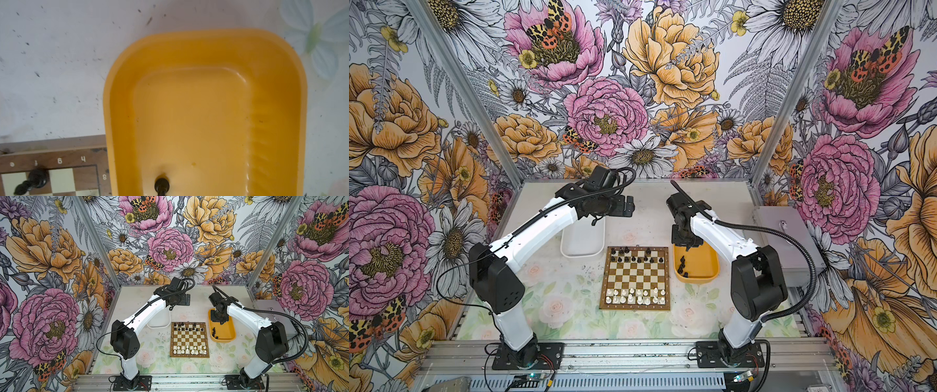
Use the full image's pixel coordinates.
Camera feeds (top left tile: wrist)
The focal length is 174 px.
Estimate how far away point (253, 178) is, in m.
0.209
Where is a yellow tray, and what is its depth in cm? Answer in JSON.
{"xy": [274, 120], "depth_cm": 17.2}
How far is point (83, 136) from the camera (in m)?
0.204
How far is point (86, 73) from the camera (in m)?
0.194
